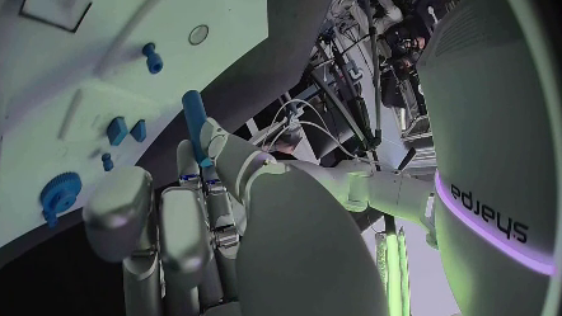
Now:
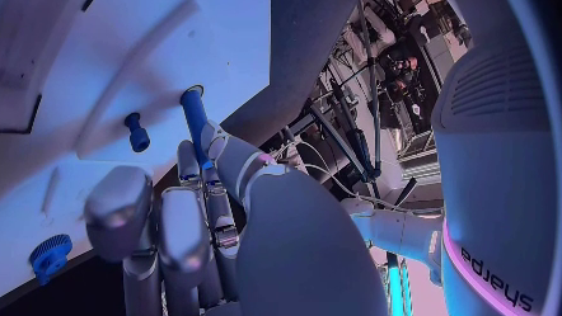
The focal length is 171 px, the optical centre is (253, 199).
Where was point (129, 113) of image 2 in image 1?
[146, 42]
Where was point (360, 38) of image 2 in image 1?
[366, 12]
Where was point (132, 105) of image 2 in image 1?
[150, 35]
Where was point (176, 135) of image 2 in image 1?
[183, 74]
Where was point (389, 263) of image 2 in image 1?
[387, 230]
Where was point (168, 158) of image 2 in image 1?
[174, 101]
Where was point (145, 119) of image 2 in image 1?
[159, 48]
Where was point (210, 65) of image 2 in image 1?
[215, 9]
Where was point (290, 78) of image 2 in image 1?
[288, 34]
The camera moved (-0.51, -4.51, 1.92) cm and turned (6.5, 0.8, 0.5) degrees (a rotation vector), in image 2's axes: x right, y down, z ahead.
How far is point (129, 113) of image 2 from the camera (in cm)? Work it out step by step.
Match in image 1: (146, 42)
Lens distortion: too large to triangulate
Depth by eye ≈ 9.4 cm
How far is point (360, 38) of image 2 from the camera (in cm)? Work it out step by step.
Match in image 1: (366, 12)
Lens distortion: too large to triangulate
Depth by eye ≈ 162.2 cm
